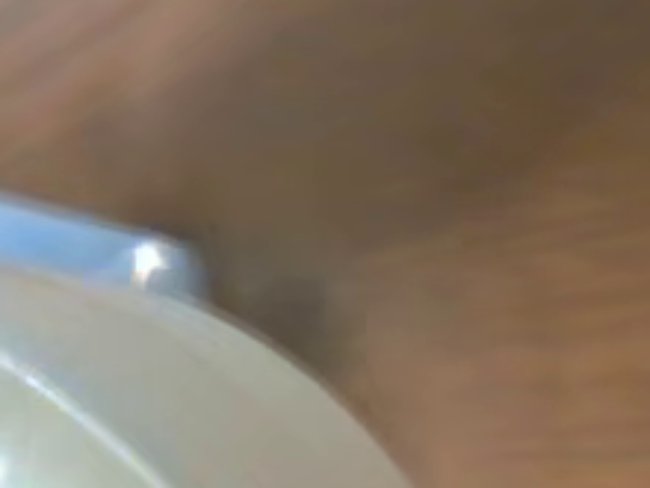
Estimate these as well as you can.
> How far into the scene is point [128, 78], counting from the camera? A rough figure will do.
Looks like 44 centimeters.
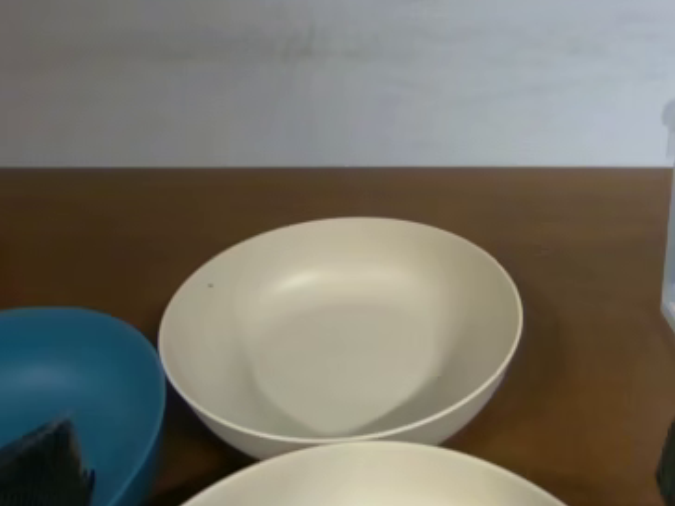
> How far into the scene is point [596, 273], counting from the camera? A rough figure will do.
Looks like 43 centimeters.
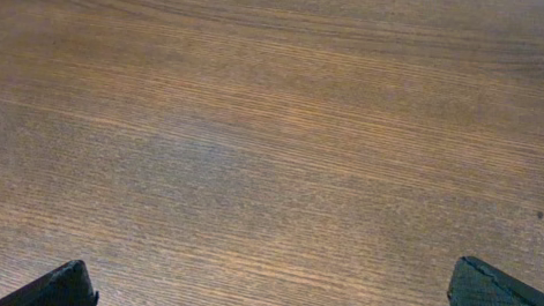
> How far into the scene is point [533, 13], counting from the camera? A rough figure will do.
Looks like 28 centimeters.
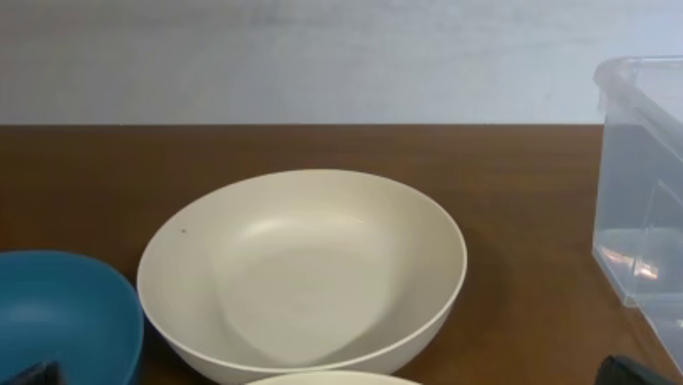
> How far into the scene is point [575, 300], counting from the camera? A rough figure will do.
Looks like 36 centimeters.
